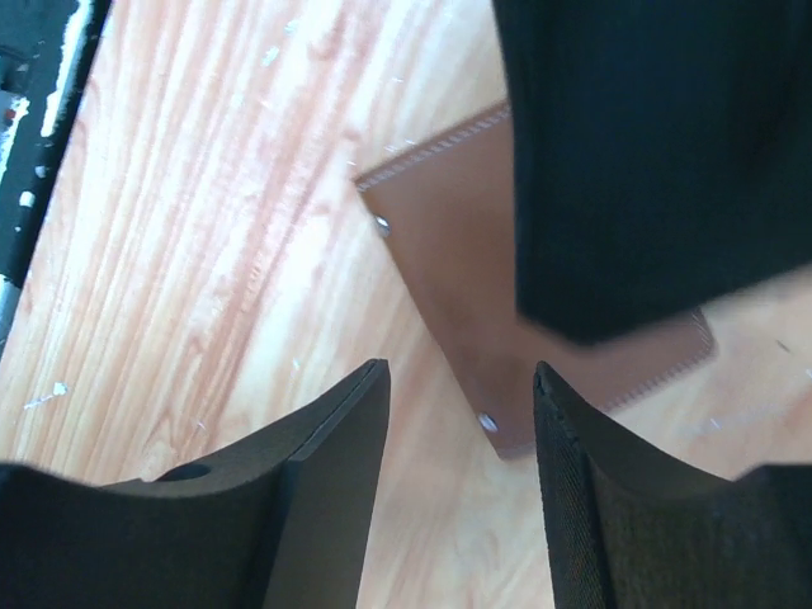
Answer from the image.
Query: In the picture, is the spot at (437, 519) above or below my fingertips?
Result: below
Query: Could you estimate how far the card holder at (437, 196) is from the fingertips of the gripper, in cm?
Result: ~5.3 centimetres
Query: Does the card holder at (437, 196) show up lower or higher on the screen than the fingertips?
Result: higher
